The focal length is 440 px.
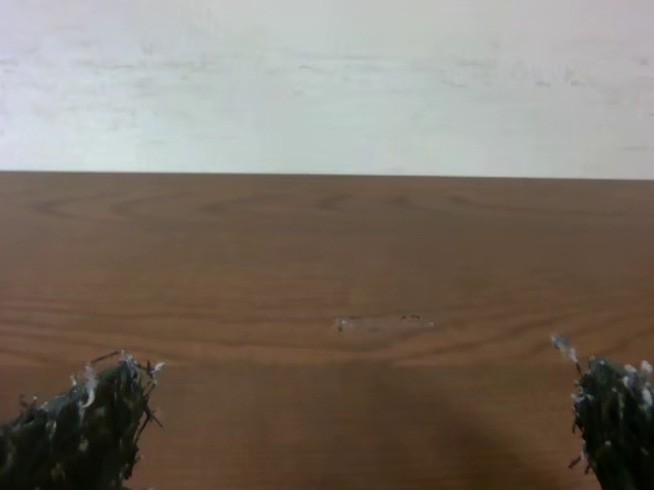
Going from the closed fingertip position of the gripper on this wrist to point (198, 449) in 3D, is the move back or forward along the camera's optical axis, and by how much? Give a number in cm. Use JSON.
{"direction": "forward", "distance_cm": 17.2}

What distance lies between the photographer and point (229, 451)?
0.876 feet

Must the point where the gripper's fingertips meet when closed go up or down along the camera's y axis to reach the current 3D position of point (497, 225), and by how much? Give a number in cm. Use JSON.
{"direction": "up", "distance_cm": 5.7}

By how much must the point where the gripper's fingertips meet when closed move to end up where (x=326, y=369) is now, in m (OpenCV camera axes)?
(-0.005, 0.056, 0.225)

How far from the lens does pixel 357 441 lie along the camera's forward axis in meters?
0.271

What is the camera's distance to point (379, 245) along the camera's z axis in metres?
0.463

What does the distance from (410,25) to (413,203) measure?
0.697ft

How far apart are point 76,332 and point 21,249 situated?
16.3 centimetres

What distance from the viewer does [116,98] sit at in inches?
22.45

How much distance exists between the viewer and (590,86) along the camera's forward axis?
1.807ft

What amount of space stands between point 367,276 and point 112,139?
0.407 metres

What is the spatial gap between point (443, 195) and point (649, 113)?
0.303 m

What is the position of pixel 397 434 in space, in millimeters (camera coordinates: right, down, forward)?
(44, 119, 274)

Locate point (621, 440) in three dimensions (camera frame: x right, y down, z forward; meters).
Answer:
(0.054, 0.036, 0.077)

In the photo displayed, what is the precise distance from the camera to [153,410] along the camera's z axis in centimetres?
29.2

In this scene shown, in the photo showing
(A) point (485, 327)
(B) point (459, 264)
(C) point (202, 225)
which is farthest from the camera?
(C) point (202, 225)

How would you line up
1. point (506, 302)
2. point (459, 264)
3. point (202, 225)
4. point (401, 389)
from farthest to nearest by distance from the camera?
point (202, 225) → point (459, 264) → point (506, 302) → point (401, 389)

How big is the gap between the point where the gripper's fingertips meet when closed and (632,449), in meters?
0.054

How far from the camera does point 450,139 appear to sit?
59.0 centimetres

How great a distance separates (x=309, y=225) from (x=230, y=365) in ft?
0.695

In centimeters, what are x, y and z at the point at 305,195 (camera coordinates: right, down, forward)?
(-2.6, -6.3, 56.4)

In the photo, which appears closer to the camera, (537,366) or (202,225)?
(537,366)

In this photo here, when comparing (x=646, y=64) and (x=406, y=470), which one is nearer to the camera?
(x=406, y=470)

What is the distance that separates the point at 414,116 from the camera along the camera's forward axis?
0.576 meters

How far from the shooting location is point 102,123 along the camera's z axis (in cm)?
58.6

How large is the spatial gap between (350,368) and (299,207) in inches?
10.23

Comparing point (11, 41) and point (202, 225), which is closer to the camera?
point (202, 225)
